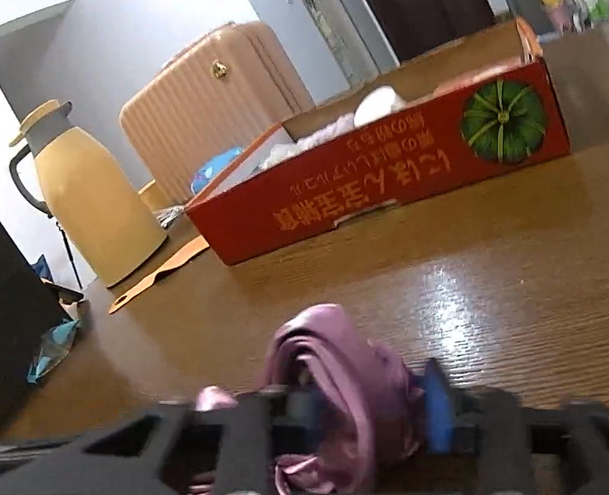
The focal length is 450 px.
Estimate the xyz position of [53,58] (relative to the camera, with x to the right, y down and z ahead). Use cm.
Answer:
(-241.1, -174.3, 347.1)

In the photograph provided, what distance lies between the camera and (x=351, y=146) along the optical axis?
1.026 ft

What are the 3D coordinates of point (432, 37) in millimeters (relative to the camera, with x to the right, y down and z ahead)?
(1294, -2269, 4308)

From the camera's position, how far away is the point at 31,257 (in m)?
2.524

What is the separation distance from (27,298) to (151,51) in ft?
10.059

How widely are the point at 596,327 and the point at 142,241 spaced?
0.663 meters

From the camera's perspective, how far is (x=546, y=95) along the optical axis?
24.1cm

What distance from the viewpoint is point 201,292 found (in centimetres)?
42.6

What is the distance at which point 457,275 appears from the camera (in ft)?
0.741

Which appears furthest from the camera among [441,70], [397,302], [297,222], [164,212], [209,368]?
[164,212]

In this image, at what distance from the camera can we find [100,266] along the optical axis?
68.6 centimetres

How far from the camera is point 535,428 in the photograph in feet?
0.257

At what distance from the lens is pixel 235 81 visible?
2.121 ft

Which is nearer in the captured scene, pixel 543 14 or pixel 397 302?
pixel 397 302

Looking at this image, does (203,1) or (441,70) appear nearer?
(441,70)

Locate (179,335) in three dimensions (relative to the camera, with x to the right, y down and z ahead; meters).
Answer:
(-0.108, 0.074, 0.371)

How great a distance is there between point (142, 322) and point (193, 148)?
1.228 ft

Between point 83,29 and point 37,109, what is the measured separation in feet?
11.154

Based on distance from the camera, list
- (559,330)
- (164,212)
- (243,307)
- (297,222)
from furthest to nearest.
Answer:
(164,212)
(297,222)
(243,307)
(559,330)

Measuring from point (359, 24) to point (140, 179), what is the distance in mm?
2594

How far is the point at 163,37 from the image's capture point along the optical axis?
2993 millimetres

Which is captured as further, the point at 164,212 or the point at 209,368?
the point at 164,212

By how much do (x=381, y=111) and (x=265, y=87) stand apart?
265mm
